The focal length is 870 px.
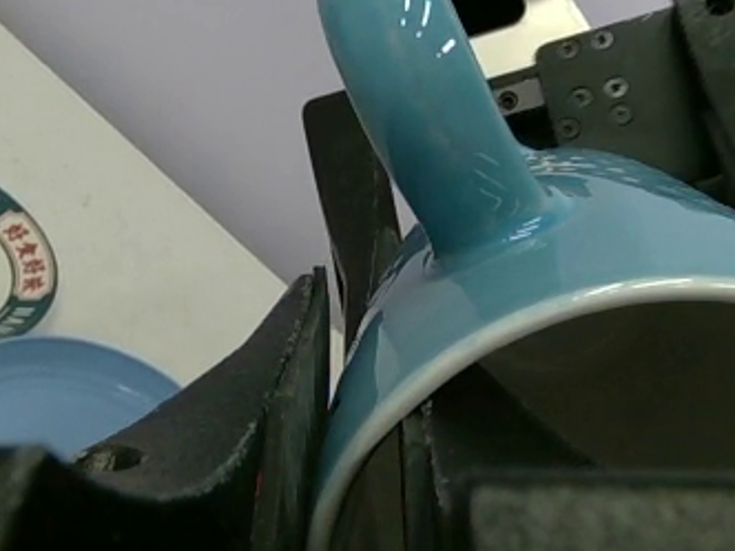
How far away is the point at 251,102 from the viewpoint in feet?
2.778

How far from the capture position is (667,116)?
229 mm

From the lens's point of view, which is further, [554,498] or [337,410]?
[337,410]

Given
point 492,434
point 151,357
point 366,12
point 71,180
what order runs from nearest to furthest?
point 492,434, point 366,12, point 151,357, point 71,180

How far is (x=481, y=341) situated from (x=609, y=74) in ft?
0.544

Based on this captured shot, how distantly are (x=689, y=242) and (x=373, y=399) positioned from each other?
4.0 cm

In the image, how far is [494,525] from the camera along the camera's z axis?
1.37 inches

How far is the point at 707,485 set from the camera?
0.035 meters

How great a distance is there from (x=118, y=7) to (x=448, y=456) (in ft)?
2.926

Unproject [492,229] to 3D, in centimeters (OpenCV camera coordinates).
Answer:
(1.5, -0.6, 10.6)

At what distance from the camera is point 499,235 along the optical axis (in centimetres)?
10.6

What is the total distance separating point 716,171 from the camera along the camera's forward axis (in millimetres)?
224

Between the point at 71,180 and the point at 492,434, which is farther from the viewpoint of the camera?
the point at 71,180

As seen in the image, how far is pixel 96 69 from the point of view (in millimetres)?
906

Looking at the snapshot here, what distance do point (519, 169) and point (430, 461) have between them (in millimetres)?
44

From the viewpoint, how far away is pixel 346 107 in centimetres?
24.6

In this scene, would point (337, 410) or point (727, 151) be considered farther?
point (727, 151)

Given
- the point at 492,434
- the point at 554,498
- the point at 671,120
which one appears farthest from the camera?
the point at 671,120

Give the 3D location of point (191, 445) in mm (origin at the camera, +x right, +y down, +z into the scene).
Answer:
(-16, 16, 82)

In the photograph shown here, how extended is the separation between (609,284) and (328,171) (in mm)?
160

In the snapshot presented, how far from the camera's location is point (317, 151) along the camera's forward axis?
245 millimetres

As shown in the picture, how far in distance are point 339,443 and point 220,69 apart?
79.6 centimetres

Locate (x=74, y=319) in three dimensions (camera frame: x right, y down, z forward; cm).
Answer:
(-20.5, 3.0, 62.1)
